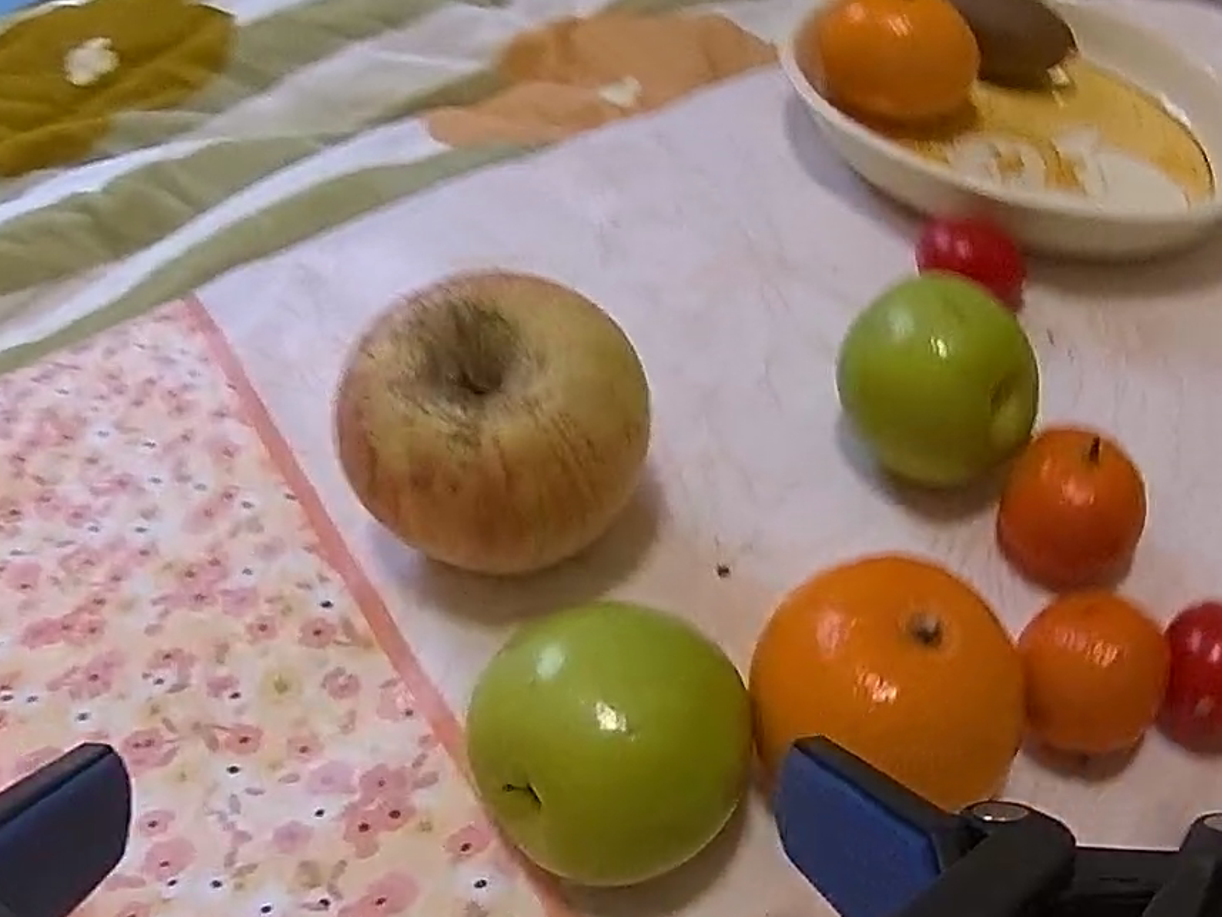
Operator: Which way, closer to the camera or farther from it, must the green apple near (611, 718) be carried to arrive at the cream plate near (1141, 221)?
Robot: Farther
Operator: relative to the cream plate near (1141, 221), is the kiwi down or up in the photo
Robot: Up
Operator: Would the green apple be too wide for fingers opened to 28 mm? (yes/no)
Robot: Yes
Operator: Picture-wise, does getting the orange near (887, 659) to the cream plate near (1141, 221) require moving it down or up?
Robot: Up
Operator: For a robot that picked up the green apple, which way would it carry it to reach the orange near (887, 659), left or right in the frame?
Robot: Right
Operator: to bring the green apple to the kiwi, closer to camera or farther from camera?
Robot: Farther
